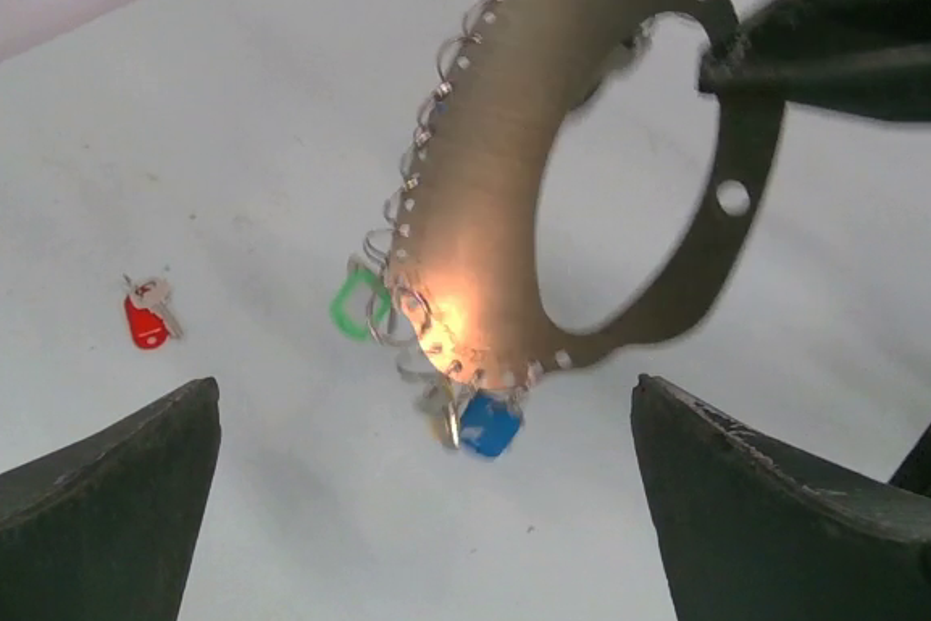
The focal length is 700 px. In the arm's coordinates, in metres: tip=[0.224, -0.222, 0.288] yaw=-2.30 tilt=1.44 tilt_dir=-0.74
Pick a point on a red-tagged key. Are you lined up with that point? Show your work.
Red-tagged key: pixel (146, 325)
Where the gripper would land, going straight down: (397, 612)
Gap right in the image ≈ -0.172 m
Gap up in the image ≈ 0.174 m
Image right, in the arm's axes = (cos(yaw), sin(yaw)) = (cos(-2.30), sin(-2.30)) = (-0.666, -0.746)
Image up, in the arm's axes = (-sin(yaw), cos(yaw)) = (0.746, -0.666)
Move = gap right × image right + gap up × image up = -0.172 × (-0.666, -0.746) + 0.174 × (0.746, -0.666) = (0.244, 0.012) m
Target = tip + move = (0.224, -0.222) + (0.244, 0.012) = (0.468, -0.210) m
Length of the move = √(0.244² + 0.012²) = 0.244 m
Lined up (within 0.02 m)? 0.244 ≥ 0.02, so no
